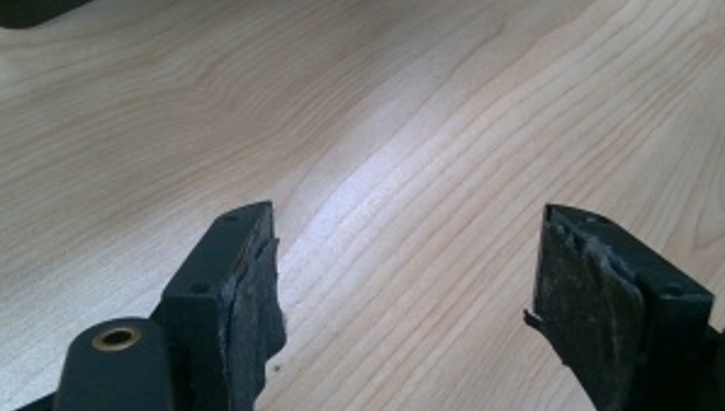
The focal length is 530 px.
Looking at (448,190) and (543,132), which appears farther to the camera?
(543,132)

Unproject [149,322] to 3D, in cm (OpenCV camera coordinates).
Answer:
(-3.0, 1.6, 7.2)

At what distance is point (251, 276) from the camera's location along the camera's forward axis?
87 millimetres

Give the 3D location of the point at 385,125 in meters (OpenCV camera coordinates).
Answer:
(0.009, -0.031, 0.205)

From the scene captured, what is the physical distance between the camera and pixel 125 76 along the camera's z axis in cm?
18.3

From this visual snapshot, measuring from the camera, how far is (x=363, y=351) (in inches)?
6.41

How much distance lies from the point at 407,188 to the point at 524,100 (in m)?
0.08

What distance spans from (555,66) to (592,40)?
0.04m

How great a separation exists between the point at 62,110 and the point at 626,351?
17.3 cm

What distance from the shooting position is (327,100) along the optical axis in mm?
203

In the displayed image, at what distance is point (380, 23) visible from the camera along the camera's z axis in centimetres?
23.0

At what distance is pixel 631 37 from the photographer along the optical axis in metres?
0.28

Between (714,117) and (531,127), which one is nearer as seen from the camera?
(531,127)

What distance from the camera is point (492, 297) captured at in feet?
0.61

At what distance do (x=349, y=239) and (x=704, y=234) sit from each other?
0.16m

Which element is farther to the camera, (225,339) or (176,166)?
(176,166)

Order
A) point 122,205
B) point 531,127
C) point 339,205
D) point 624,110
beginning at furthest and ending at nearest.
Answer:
point 624,110, point 531,127, point 339,205, point 122,205

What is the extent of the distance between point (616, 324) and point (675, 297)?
1.2cm

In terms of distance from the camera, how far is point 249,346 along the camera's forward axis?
84mm

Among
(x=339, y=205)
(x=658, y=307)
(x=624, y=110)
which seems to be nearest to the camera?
(x=658, y=307)

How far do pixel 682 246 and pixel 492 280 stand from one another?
0.10 metres

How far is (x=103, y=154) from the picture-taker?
168 mm

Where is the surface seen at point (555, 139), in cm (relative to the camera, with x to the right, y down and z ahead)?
(8.3, -2.8, 22.9)
